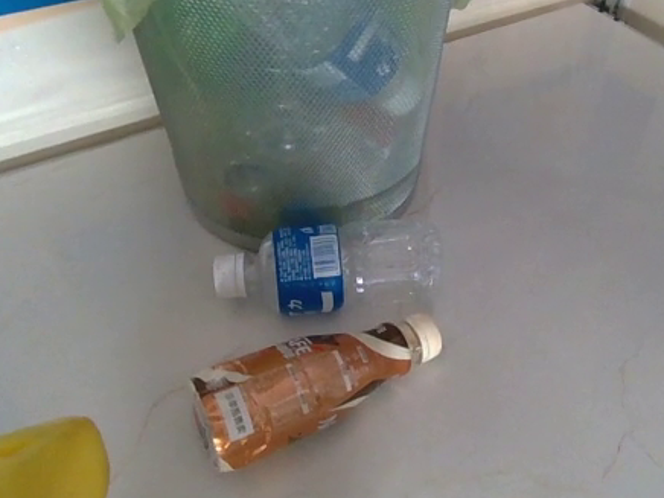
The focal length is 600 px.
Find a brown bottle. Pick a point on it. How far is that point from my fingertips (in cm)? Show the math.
Where the fingertips would meet: at (391, 447), depth ~ 9.4 cm
Brown bottle: at (274, 396), depth ~ 33.8 cm
Forward = object depth - fingertip depth = 33.8 - 9.4 = 24.4 cm
Right of the fingertips ~ -6.2 cm
Down from the fingertips ~ 6.2 cm
Distance = sqrt(forward**2 + right**2 + down**2) = sqrt(24.4**2 + (-6.2)**2 + 6.2**2) = 25.9 cm
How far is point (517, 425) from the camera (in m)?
0.388
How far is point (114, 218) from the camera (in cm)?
51.1
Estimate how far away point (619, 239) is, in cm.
51.2
